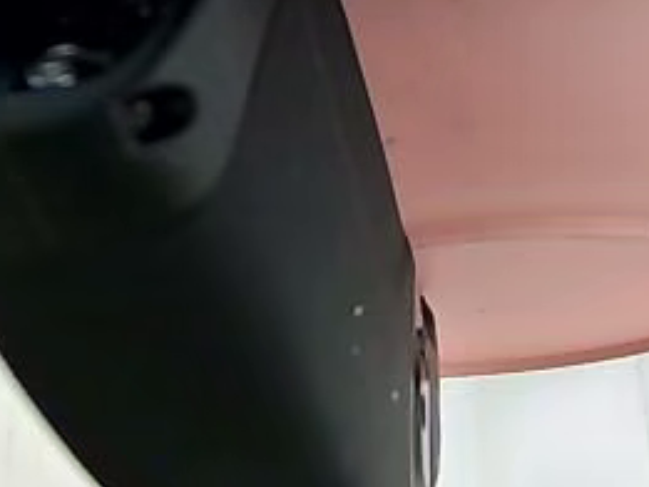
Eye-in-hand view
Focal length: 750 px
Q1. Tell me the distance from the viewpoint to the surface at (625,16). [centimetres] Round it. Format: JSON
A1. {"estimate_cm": 8}

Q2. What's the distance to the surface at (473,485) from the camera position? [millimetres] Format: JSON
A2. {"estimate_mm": 419}

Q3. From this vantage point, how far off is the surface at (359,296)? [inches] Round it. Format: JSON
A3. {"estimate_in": 3}

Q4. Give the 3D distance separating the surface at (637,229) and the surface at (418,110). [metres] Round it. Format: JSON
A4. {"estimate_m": 0.03}

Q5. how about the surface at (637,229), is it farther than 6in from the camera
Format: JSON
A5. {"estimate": false}

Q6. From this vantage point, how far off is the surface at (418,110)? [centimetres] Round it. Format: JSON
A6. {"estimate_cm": 9}

